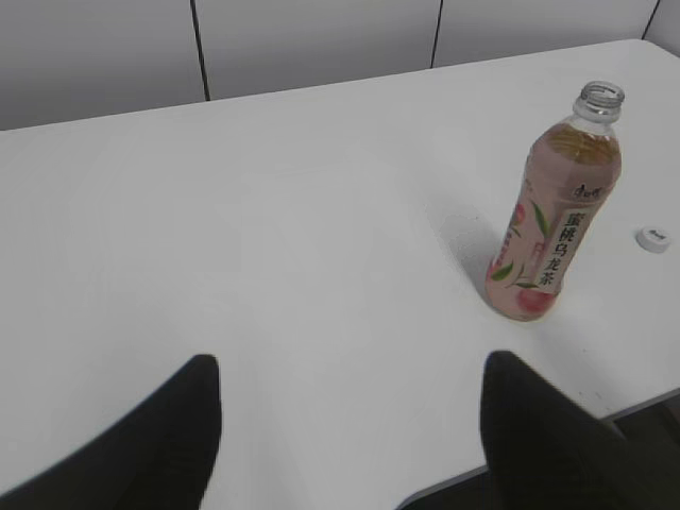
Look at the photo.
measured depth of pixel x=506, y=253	0.440 m.
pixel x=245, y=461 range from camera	0.363 m.
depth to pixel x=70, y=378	0.405 m.
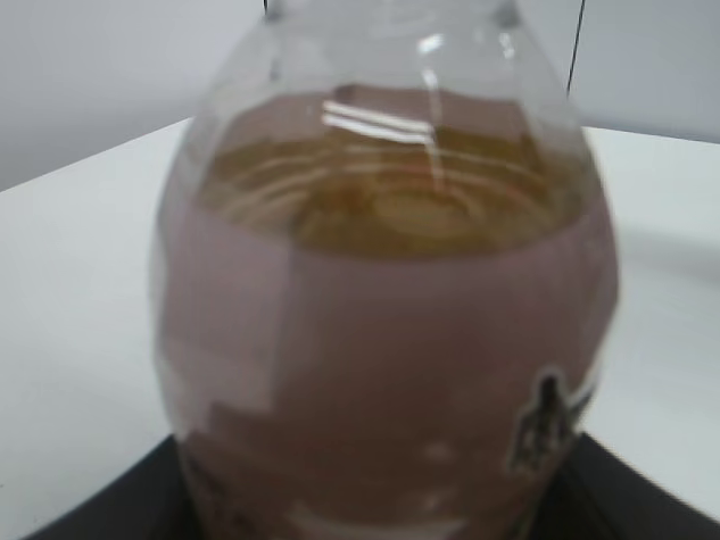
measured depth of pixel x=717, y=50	0.507 m.
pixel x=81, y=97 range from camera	0.577 m.
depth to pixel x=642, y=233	0.388 m.
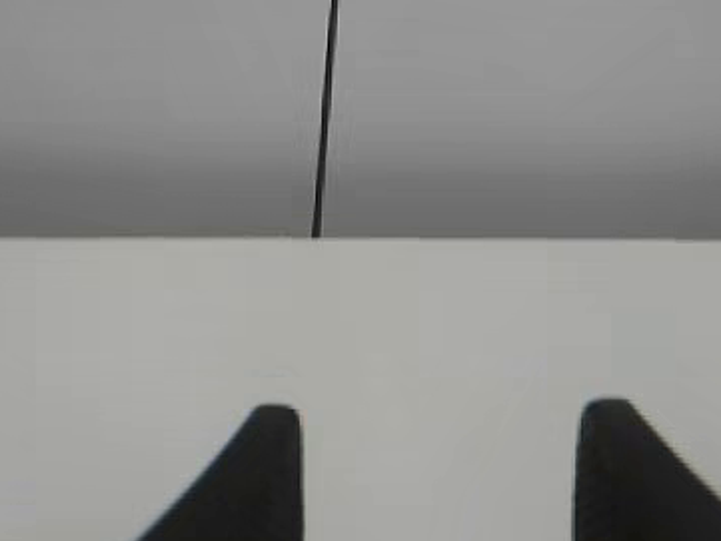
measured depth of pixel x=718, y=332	0.647 m.
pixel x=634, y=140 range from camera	0.747 m.
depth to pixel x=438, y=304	0.648 m.
